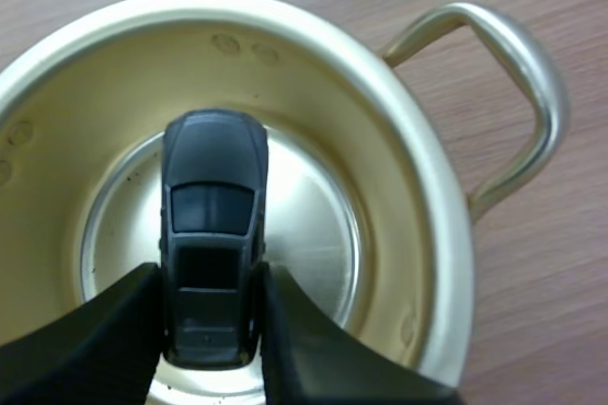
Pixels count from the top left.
Estimate the small dark grey toy car's real width, not how big it looks in the image. ~24 mm.
At what distance from the camera does the small dark grey toy car appear? ~97 mm.
How far away does the loop handle sit from the point where this was shot? ~182 mm.
Measure longest side of the small dark grey toy car. ~67 mm.
